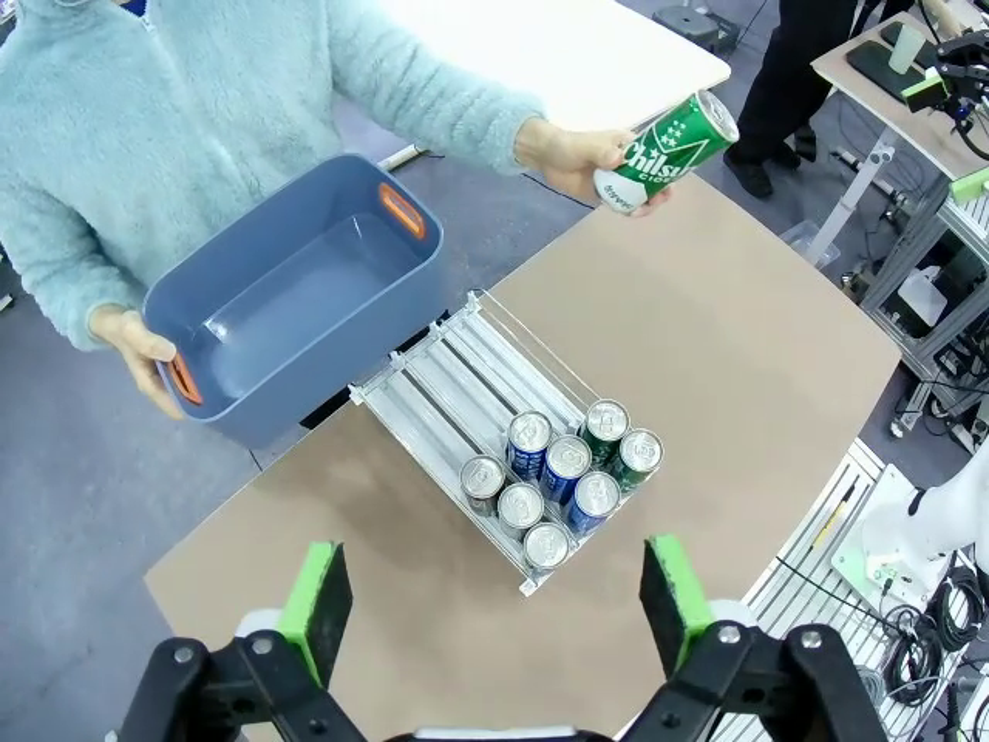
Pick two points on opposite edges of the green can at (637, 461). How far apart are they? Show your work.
True size ≈ 5.2 cm
Endpoints: (619, 443), (651, 475)
Apparent size = √((651 − 619)² + (475 − 443)²) = 45 px
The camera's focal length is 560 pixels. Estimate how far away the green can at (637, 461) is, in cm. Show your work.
Depth = focal length × true size / apparent size = 560 × 5.2 / 45 = 64.7 cm
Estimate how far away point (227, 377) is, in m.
0.64
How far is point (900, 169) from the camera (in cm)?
231.5
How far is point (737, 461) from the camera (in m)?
0.76
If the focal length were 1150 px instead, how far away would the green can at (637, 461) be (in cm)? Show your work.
Depth = focal length × true size / apparent size = 1150 × 5.2 / 45 = 132.9 cm
